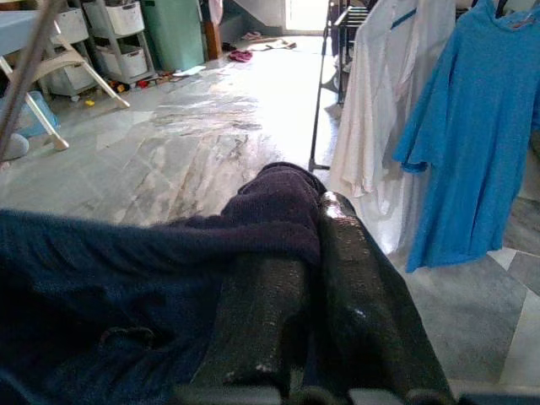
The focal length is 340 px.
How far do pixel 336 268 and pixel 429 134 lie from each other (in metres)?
0.71

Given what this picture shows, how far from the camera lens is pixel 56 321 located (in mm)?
116

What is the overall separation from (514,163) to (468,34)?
377 mm

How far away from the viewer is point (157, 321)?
9.5cm

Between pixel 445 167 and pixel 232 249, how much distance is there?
811 millimetres

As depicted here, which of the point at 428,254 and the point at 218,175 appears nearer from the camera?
the point at 428,254

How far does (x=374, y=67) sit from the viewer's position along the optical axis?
72.6cm

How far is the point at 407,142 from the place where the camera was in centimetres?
72.5

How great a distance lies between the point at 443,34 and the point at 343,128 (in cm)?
31.5

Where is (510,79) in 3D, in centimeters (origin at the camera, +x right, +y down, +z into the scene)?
(49.9, -24.9, 70.2)

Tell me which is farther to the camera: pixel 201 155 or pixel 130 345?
pixel 201 155

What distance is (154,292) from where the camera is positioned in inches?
3.51

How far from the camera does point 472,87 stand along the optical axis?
66.3cm

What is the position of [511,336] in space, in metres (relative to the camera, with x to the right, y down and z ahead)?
(0.631, 0.358, 0.886)

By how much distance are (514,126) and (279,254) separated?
2.956ft

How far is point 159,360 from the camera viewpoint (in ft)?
0.30

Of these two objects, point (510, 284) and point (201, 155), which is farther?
point (201, 155)

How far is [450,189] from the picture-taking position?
80.1 cm

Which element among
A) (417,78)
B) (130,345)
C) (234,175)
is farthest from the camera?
(234,175)

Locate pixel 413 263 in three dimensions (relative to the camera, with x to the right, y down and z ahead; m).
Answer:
(0.412, 0.185, 0.974)

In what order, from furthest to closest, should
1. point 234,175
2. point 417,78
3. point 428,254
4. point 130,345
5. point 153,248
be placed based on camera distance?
point 234,175 > point 428,254 > point 417,78 > point 130,345 > point 153,248

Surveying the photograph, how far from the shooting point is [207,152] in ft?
5.35

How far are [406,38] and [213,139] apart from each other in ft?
3.74
